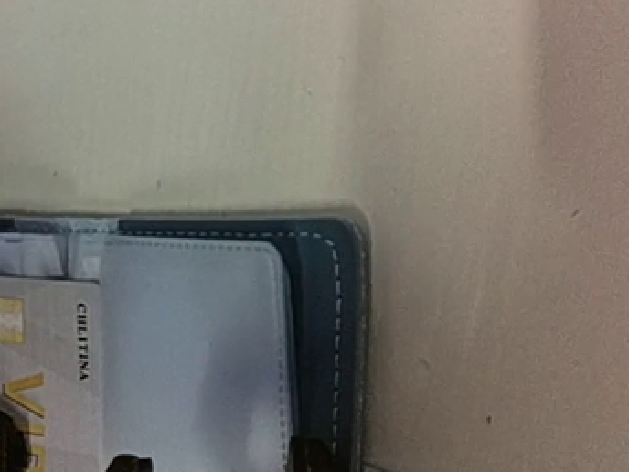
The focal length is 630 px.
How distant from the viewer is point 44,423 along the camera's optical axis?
0.135 m

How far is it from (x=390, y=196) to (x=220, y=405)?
0.049 metres

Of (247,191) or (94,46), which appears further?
(94,46)

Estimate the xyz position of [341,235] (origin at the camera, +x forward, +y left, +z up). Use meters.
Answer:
(0.101, -0.004, 0.000)

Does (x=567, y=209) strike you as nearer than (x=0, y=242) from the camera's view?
Yes

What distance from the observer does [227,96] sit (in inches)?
4.55

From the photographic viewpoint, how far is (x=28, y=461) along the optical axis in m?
0.136

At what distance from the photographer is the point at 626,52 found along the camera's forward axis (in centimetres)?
7.7

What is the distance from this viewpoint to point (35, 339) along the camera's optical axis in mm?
136

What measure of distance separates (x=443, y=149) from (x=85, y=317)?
3.34 inches

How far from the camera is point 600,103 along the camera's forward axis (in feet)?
0.262

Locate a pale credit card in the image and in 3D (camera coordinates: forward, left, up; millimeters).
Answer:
[28, 361], at (137, 67, -31)

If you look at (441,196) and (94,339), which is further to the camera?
(94,339)

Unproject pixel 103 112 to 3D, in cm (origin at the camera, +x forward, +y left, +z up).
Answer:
(13.6, 4.8, 2.8)

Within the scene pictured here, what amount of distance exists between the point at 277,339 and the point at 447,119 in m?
0.045

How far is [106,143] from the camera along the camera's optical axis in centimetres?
13.5

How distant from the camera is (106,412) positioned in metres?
0.127

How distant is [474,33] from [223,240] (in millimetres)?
56
